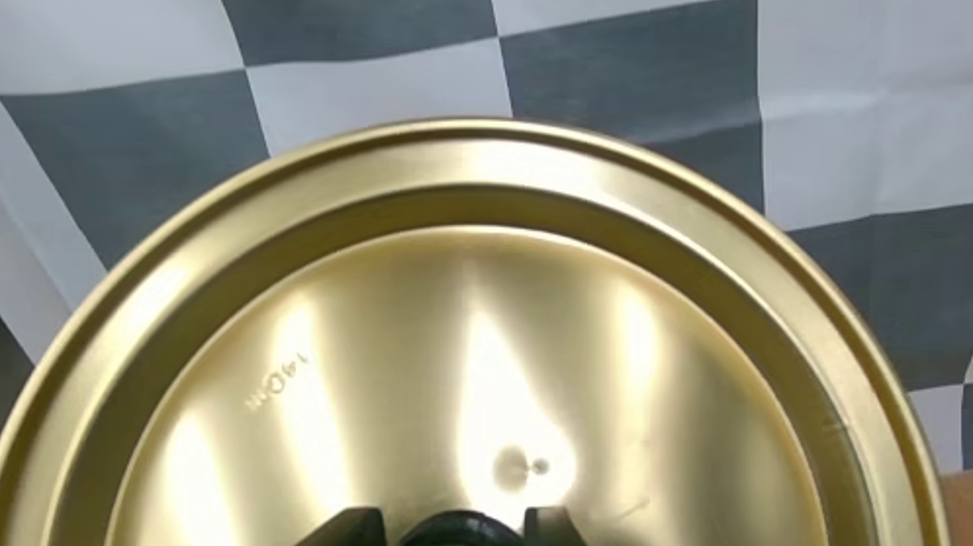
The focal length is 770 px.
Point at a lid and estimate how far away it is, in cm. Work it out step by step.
Position in the image: (421, 318)
Opposite edges: (25, 390), (936, 489)
Size in pixels = √((936 − 25)² + (489 − 390)²) = 916 px
True size ≈ 17.1 cm
Depth = focal length × true size ÷ size in pixels = 770 × 17.1 ÷ 916 = 14.4 cm
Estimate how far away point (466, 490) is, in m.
0.150
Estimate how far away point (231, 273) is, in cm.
15.1
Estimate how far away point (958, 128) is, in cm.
49.2
